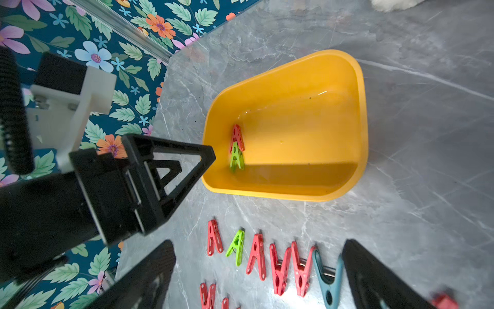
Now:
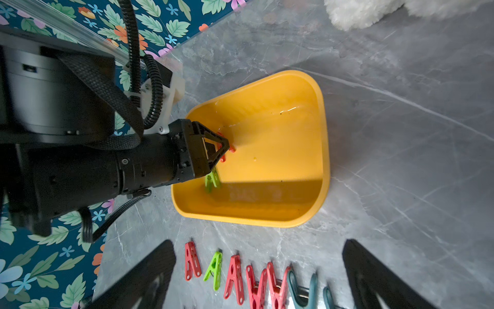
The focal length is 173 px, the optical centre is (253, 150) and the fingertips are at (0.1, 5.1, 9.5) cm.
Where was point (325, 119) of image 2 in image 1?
[365, 99]
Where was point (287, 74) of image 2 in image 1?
[324, 54]
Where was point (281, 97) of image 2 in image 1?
[313, 80]
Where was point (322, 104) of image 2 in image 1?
[361, 82]
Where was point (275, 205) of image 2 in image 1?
[301, 187]
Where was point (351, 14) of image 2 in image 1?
out of view
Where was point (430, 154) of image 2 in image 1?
[475, 137]
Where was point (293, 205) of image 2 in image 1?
[320, 187]
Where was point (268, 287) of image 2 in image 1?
[292, 265]
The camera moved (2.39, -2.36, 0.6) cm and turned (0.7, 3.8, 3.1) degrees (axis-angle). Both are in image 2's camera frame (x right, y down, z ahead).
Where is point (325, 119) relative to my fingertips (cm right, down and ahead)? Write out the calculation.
Match in image 1: (365, 99)
Lens distortion: small, but non-square pixels can throw off triangulation
Depth ≈ 17.1 cm
Right of the camera ≈ 7.1 cm
Down from the camera ≈ -2.9 cm
Offset = (right, down, depth) − fingertips = (7.1, -2.9, 17.1) − (0.1, 5.1, 9.5) = (7.0, -8.0, 7.6) cm
Is that point where the fingertips would close? no
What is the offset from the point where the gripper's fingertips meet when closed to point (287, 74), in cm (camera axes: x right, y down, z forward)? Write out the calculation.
Match in image 1: (324, 54)
Lens distortion: small
With the camera's turn undone = (324, 54) rotated by (-0.7, -3.8, -3.1) degrees = (305, 56)
Parallax in x = 305 − 287 = 18 px
Pixels from centre = 305 − 253 = 52 px
Depth = (focal length × move right − pixels from centre × move ahead) ÷ parallax = (173 × 2.39 − 52 × 0.6) ÷ 18 = (413.47 − 31.2) ÷ 18 = 382.27 ÷ 18 = 21.2 cm
Right of the camera ≈ 4.1 cm
Down from the camera ≈ -8.7 cm
Offset = (right, down, depth) − fingertips = (4.1, -8.7, 21.2) − (0.1, 5.1, 9.5) = (4.0, -13.8, 11.7) cm
Is that point where the fingertips would close? no
